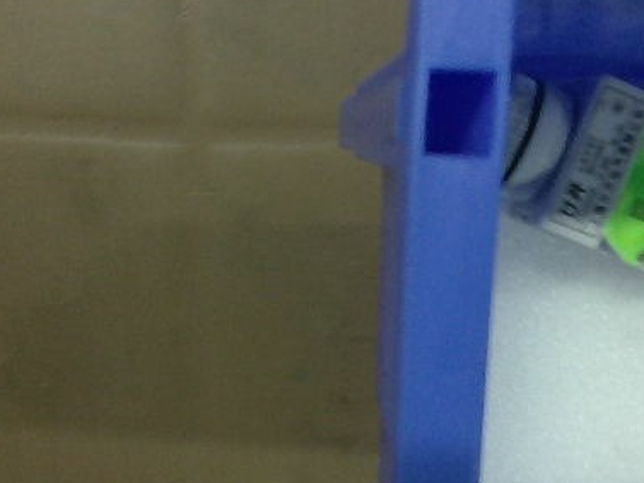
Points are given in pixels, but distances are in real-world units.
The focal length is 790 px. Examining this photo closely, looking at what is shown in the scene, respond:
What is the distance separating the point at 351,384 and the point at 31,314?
15.1cm

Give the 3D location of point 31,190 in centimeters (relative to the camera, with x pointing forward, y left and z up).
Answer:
(35.9, 12.8, 2.2)

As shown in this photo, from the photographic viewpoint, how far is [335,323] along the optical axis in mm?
368

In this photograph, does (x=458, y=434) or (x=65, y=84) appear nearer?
(x=458, y=434)

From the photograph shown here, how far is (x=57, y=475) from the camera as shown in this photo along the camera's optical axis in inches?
15.24

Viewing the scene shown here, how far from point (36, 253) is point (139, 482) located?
0.396 ft

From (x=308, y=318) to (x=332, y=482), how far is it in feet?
0.279

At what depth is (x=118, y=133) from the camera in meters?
0.353

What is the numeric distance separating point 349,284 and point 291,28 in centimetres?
11.6

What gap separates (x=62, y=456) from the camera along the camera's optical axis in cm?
38.5

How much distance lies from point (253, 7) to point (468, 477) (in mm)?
275

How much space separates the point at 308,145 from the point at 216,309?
87mm

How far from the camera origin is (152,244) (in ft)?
1.190

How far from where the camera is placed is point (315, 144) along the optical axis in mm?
351

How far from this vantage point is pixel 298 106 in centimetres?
34.9

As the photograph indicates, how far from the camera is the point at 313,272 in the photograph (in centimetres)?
36.4

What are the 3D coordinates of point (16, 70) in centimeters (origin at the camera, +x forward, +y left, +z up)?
(34.9, 13.0, 7.3)

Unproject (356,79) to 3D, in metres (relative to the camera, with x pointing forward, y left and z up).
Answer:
(0.346, -0.015, 0.070)

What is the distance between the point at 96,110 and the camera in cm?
35.1

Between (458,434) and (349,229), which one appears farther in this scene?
(349,229)

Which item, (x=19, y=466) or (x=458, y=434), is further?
(x=19, y=466)
